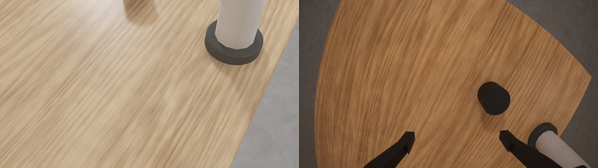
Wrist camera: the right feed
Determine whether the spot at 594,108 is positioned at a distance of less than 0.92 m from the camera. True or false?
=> false
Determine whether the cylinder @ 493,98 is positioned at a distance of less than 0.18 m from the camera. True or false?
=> false
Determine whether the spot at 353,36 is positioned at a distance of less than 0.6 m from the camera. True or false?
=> true
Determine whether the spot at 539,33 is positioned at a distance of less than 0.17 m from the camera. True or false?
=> false
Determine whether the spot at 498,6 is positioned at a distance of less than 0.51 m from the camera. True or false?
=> true
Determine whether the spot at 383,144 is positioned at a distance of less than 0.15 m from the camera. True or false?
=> false
